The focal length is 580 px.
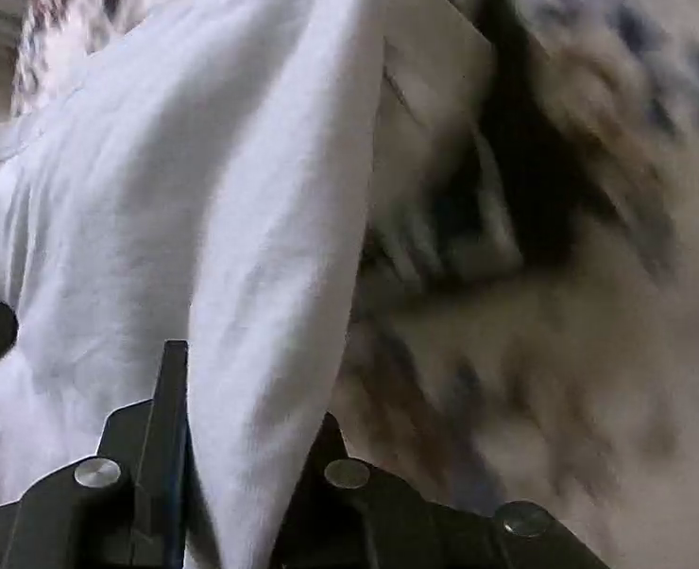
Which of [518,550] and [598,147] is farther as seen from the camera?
[598,147]

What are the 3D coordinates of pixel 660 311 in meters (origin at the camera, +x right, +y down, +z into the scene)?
(0.139, 0.016, 0.228)

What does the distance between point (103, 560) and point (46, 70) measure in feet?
3.061

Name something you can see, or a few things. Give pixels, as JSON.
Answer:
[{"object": "white garment", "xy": [186, 173]}]

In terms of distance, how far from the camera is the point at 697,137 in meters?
0.222

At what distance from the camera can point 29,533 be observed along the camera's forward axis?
2.32 inches

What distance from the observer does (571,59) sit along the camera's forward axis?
26.6 centimetres

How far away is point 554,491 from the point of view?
0.247 metres

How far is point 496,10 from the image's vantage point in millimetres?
294

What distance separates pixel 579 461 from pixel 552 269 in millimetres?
90

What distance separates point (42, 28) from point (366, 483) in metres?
1.063

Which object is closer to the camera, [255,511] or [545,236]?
[255,511]

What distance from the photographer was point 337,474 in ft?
0.256

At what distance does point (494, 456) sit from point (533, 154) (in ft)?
0.482

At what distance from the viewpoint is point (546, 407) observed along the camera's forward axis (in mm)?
257

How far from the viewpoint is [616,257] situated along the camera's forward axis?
0.805 ft

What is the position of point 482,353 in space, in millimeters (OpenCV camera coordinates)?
(66, 34, 280)
